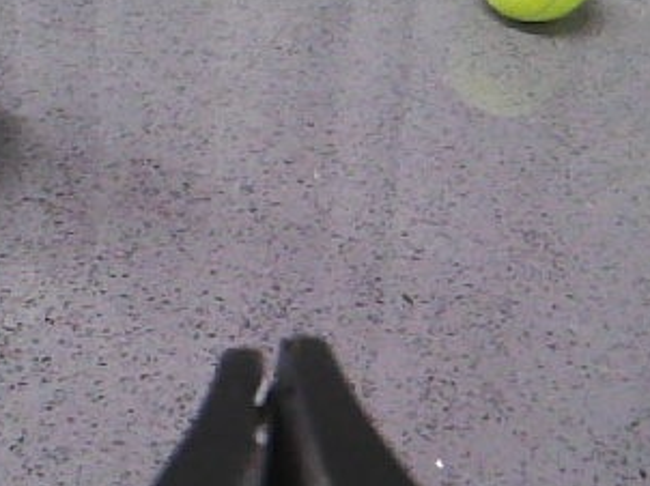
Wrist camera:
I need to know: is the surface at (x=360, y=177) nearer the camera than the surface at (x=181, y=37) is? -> yes
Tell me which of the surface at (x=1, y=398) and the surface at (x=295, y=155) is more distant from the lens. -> surface at (x=295, y=155)
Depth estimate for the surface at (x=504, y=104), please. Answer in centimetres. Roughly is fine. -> 53
